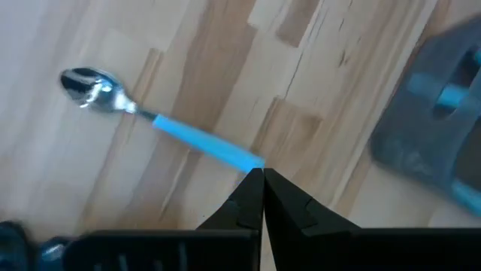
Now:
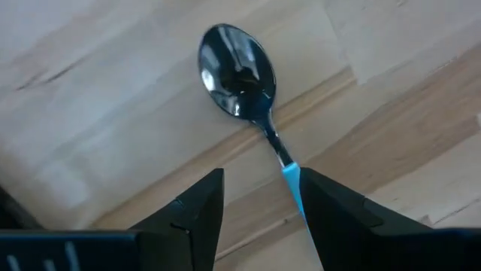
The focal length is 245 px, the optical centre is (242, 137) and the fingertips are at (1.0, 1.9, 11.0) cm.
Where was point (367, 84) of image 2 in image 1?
[170, 47]
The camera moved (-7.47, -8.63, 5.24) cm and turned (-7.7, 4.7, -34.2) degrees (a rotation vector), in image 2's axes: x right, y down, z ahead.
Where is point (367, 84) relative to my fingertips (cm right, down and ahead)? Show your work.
In image 1: (170, 47)
Lens distortion: small
Corrected for the turn = (170, 47) rotated by (7.7, -4.7, 34.2) degrees = (223, -27)
Parallax in x = 223 - 367 = -144 px
Pixels from centre = 223 - 242 = -19 px
Depth = (focal length * move right - pixels from centre * move ahead) / parallax = (245 * (-7.47) - (-19) * 5.24) / (-144) = (-1830.15 - (-99.56)) / (-144) = -1730.59 / (-144) = 12.0 cm
Right of the camera = (x - centre x) * depth / focal length = (367 - 242) * 12.0 / 245 = 6.1 cm
Down from the camera = (y - centre y) * depth / focal length = (84 - 137) * 12.0 / 245 = -2.6 cm
From the fingertips = (right, down, depth) - fingertips = (6.1, -2.6, 12.0) - (1.0, 1.9, 11.0) = (5.1, -4.5, 1.0) cm
Between the fingers? no
